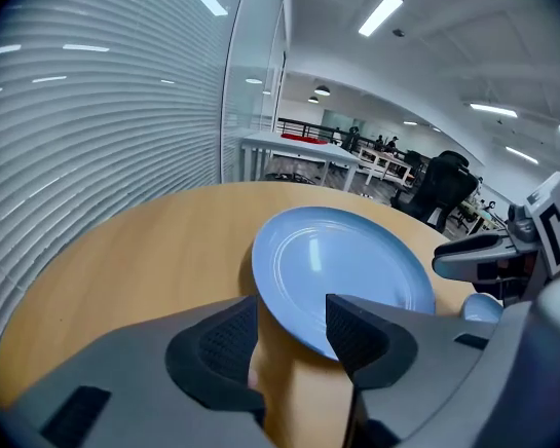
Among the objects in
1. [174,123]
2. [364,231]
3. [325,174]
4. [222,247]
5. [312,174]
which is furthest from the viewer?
[312,174]

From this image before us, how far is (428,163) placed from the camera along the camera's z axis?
0.840 m

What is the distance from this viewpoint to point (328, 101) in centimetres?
385.3

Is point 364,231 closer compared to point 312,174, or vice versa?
point 364,231

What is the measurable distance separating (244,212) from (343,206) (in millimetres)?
251

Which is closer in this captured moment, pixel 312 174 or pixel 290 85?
pixel 312 174

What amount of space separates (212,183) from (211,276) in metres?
0.770

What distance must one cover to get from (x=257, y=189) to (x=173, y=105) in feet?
1.331

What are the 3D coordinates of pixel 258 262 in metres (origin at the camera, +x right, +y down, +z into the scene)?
(-0.025, 0.045, 0.177)

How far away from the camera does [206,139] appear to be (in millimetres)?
642

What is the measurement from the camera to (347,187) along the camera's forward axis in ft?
4.386

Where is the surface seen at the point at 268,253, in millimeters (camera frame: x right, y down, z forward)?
(-15, 38, 198)

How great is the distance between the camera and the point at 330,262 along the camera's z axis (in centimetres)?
22.1

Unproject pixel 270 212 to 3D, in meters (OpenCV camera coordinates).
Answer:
(-0.019, -0.024, 0.319)

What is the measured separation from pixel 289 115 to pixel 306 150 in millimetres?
4364

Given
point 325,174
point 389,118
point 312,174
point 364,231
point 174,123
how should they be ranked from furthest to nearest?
point 389,118
point 312,174
point 325,174
point 174,123
point 364,231

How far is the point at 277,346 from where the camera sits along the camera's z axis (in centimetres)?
13.1

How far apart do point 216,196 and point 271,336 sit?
0.304 metres

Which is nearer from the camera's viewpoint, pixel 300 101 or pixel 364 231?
pixel 364 231

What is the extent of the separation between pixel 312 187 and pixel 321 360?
0.409m

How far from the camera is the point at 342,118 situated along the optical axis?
4.117 m

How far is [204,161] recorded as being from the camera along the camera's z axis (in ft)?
2.276

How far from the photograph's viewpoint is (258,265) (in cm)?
17.4
